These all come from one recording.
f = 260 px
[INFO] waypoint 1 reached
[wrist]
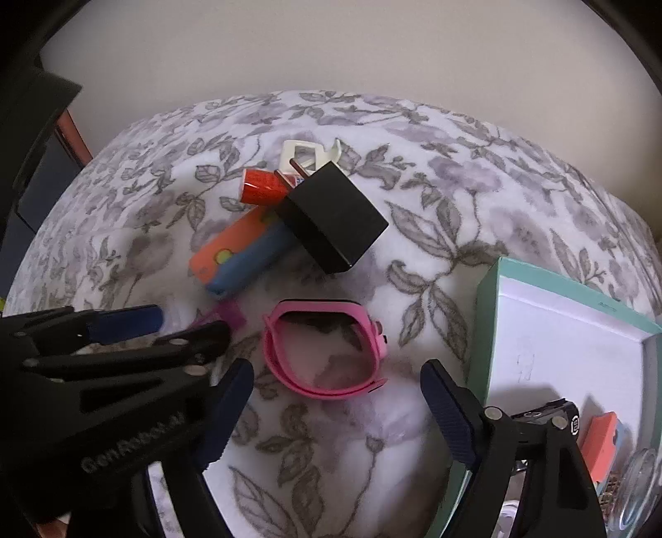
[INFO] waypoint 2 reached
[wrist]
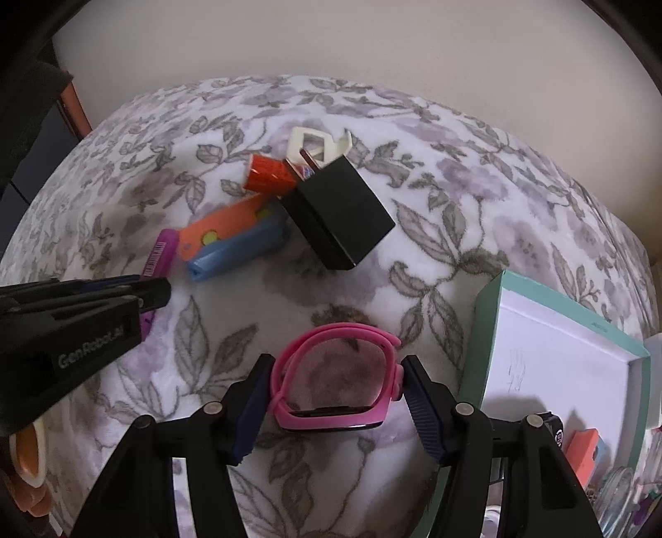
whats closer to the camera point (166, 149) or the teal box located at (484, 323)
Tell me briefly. Looks like the teal box located at (484, 323).
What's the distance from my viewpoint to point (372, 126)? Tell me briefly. 20.9cm or so.
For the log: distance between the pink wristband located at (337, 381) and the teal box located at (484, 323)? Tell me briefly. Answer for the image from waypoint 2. Somewhere around 8.1cm.
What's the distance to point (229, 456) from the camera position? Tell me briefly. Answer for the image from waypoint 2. It's roughly 6.0cm from the lens.
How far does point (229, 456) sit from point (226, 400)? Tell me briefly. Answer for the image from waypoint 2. roughly 2.3cm
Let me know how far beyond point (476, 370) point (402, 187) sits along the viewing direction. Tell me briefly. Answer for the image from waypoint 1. It's 7.4cm deeper.
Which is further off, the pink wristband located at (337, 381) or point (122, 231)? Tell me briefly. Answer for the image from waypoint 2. Point (122, 231), it's more distant.
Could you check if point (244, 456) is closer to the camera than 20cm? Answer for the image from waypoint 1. Yep.
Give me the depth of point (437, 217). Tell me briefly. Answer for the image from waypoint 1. That's 16.5cm.
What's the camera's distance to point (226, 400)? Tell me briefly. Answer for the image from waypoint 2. 7.9cm.
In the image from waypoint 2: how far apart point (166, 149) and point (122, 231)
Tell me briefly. That's roughly 12.3cm.
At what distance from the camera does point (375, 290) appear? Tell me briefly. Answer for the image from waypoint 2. The camera is 14.3cm from point (375, 290).
